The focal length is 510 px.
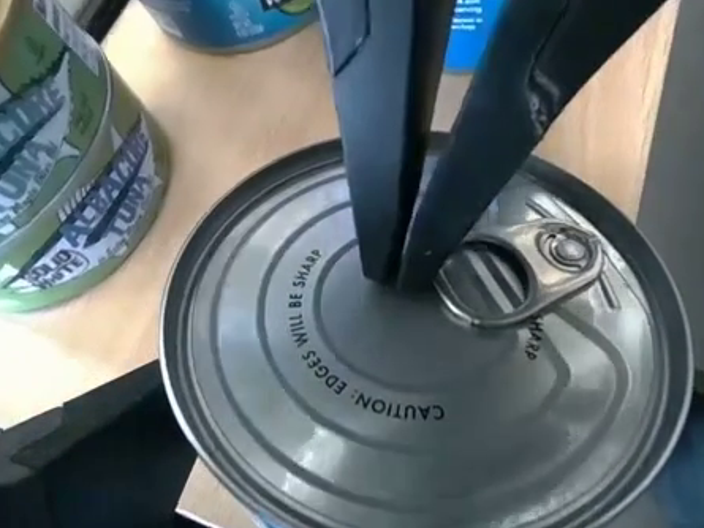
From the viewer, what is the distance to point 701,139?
0.140 meters

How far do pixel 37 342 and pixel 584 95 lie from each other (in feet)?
0.586

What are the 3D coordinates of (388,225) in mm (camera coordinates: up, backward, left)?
(6, -80, -6)

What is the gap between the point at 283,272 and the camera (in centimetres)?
9.1

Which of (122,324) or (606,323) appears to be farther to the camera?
(122,324)

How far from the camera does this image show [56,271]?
0.143 m

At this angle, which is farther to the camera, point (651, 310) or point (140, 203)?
point (140, 203)

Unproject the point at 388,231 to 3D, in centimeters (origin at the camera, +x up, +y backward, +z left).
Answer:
(0.5, -8.1, -0.6)

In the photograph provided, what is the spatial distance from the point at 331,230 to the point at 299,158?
1.8 centimetres

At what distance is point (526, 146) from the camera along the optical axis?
6.6 centimetres

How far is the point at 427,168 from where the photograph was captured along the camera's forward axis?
91 millimetres

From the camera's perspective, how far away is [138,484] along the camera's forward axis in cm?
7.6

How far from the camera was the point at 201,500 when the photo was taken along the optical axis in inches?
4.97

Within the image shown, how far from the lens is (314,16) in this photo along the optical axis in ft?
0.610

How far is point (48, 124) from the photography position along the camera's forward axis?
12.2 cm

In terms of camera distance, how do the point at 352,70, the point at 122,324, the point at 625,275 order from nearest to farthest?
the point at 352,70, the point at 625,275, the point at 122,324

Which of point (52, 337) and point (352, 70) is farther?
point (52, 337)

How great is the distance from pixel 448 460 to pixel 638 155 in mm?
110

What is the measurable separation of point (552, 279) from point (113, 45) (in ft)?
0.633

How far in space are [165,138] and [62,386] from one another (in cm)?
8.6

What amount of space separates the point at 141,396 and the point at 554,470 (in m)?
0.062

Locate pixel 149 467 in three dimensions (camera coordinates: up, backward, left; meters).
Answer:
(-0.032, -0.079, 0.031)

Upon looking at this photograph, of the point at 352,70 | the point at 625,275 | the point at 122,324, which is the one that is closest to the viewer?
the point at 352,70
